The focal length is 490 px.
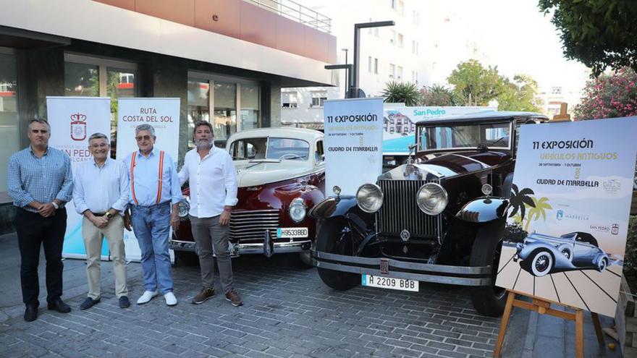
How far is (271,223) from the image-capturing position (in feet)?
19.1

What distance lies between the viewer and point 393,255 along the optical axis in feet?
16.9

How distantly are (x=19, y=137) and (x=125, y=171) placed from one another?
484 centimetres

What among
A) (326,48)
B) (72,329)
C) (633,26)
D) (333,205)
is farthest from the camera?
(326,48)

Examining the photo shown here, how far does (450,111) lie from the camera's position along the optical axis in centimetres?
1973

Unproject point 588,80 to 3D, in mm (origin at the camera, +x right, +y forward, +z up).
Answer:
(9266, 16938, 3383)

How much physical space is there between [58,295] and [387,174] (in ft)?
11.7

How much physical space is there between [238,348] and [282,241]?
1898 millimetres

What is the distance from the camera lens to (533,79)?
58.2 m

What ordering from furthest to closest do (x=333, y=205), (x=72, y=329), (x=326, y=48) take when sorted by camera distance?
(x=326, y=48), (x=333, y=205), (x=72, y=329)

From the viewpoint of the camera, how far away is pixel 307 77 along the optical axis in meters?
15.0

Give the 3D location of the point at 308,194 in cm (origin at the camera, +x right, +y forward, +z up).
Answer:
(-12, 615, -20)

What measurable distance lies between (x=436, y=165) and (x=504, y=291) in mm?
1512

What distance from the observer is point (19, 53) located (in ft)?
27.9

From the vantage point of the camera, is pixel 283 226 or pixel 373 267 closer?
pixel 373 267

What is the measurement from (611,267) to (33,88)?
9001 millimetres

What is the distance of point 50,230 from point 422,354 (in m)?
3.61

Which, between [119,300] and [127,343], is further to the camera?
[119,300]

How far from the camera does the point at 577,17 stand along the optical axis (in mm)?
3768

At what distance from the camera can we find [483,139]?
20.9ft

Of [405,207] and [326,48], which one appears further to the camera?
[326,48]

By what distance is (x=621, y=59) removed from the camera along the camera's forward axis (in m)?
4.64

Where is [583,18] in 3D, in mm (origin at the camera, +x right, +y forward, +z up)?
(1971, 3662, 1194)
